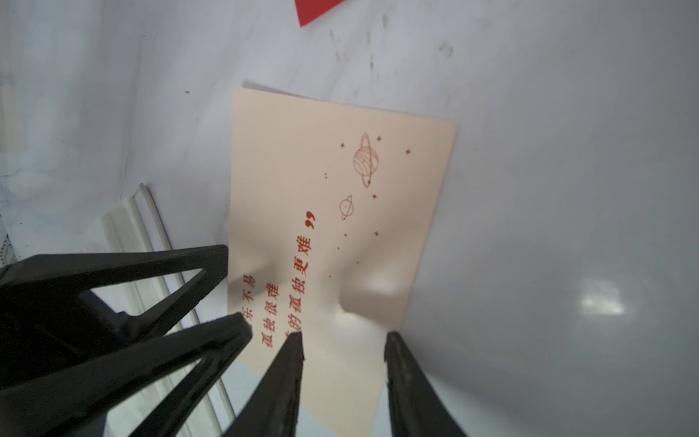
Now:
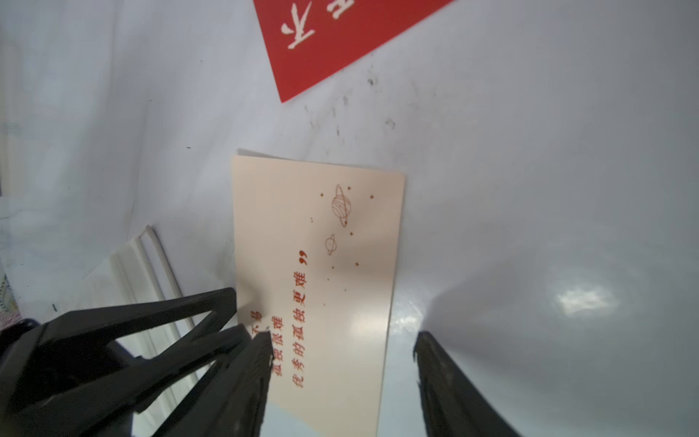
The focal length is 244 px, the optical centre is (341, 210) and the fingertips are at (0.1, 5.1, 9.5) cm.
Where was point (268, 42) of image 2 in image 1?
out of view
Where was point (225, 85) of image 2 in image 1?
[232, 7]
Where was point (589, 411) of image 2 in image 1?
out of view
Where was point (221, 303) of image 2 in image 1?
[211, 261]
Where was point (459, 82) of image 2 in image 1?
out of view
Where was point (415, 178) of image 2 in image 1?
[470, 128]
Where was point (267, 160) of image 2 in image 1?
[277, 96]
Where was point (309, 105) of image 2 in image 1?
[336, 29]
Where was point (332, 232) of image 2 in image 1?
[350, 193]
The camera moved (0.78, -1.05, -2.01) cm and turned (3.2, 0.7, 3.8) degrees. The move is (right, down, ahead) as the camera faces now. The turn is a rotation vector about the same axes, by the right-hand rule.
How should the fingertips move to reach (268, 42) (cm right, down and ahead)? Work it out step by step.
Same point in image 1: out of view, so can't triangulate
Estimated depth ~ 11.4 cm
Right of the camera ~ -3.4 cm
Down from the camera ~ -7.3 cm
From the fingertips = (right, down, depth) - fingertips = (-3.4, -7.3, 11.4) - (0.1, 5.1, 9.5) = (-3.5, -12.4, 1.9) cm
Would the fingertips close on that exact spot? no
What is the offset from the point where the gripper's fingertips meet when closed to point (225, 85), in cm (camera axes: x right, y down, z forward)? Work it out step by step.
Same point in image 1: (232, 7)
Lens distortion: small
With the camera's turn undone = (232, 7) rotated by (-3.2, -0.7, -3.8) degrees = (221, 35)
Shift in y = 35 - 85 = -50 px
Pixels from centre = 35 - 210 = -175 px
Depth = (focal length * move down - pixels from centre * move ahead) / shift = (244 * (-1.05) - (-175) * (-2.01)) / (-50) = (-256.2 - 351.75) / (-50) = -607.95 / (-50) = 12.2 cm
Right of the camera ~ -5.8 cm
Down from the camera ~ -5.8 cm
From the fingertips = (right, down, depth) - fingertips = (-5.8, -5.8, 12.2) - (0.1, 5.1, 9.5) = (-5.9, -10.9, 2.7) cm
Would the fingertips close on that exact spot? no
